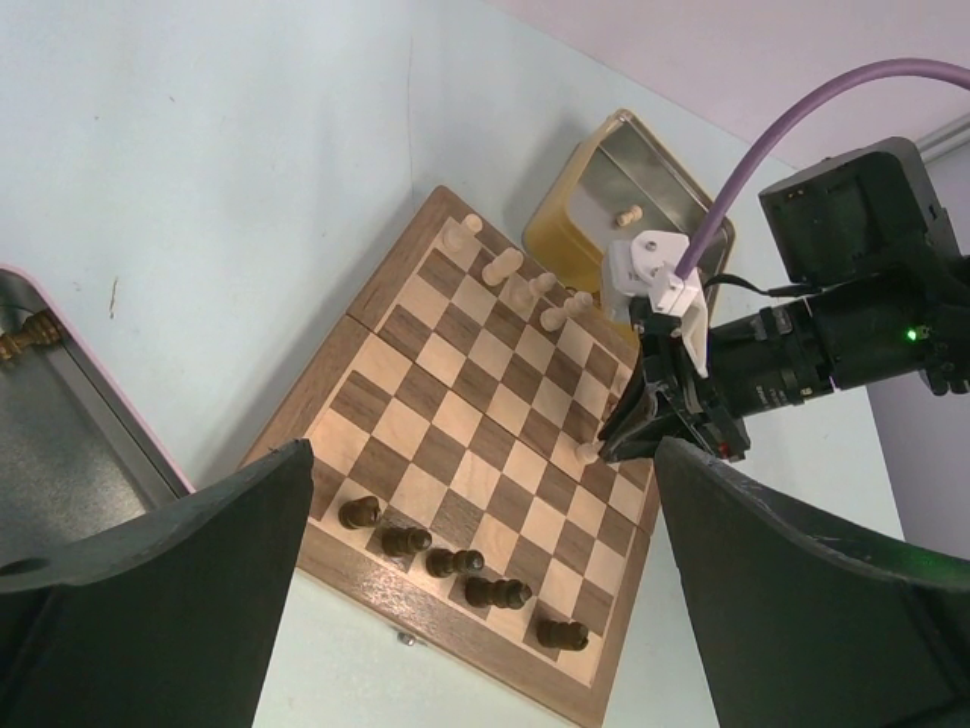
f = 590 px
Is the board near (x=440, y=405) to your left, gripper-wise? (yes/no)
Yes.
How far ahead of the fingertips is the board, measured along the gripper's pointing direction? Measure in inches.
5.9 in.
